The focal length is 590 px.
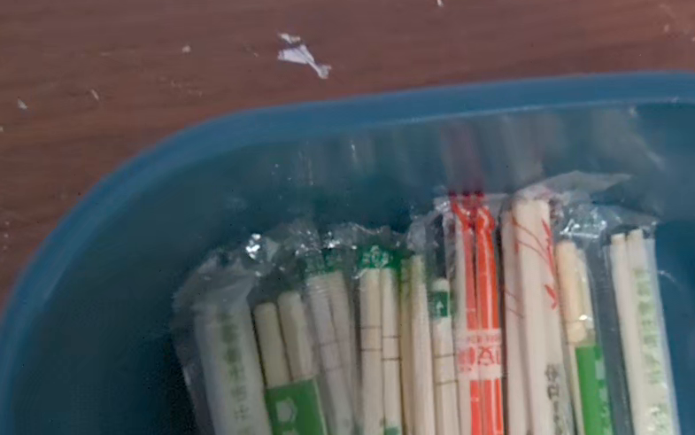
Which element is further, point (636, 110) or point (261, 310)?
point (261, 310)

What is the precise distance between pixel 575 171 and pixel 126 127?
0.117 meters

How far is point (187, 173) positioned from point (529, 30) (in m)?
0.114

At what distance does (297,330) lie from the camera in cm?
14.7

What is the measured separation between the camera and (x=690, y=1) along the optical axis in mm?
171

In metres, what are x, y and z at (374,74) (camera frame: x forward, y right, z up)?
(0.171, 0.009, 0.037)

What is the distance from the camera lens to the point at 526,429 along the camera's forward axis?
0.469 ft

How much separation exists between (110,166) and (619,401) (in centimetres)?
14.6

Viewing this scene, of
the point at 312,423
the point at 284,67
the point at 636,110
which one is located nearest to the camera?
the point at 636,110

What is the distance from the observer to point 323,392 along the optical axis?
0.146 meters

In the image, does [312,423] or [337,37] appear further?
[337,37]

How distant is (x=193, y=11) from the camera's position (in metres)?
0.175

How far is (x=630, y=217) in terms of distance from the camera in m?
0.148

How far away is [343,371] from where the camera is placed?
148mm

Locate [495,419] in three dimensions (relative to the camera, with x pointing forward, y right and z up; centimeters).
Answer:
(14.3, 3.8, -4.7)

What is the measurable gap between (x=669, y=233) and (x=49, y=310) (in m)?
0.139

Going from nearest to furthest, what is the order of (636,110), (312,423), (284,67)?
(636,110) → (312,423) → (284,67)

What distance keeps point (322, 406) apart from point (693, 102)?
10.3 cm

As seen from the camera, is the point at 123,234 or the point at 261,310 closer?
the point at 123,234

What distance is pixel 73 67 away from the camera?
17.4cm

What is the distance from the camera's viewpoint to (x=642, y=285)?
5.80 inches

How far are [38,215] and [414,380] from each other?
4.12 inches

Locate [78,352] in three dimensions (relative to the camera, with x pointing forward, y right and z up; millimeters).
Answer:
(113, -46, -23)
